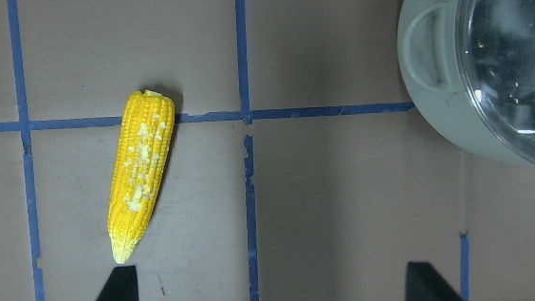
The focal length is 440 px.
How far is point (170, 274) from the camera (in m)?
0.49
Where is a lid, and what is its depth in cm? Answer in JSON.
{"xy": [495, 14], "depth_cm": 42.8}
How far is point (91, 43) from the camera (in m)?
0.47
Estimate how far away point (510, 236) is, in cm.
49.5
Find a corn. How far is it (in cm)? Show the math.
Pixel: (148, 120)
Endpoints: (113, 172), (160, 182)
Span in pixels = √((160 − 113)² + (182 − 172)²) = 48 px
Real span ≈ 4.7 cm
Distance = focal length × real span ÷ span in pixels = 440 × 4.7 ÷ 48 = 43.1 cm
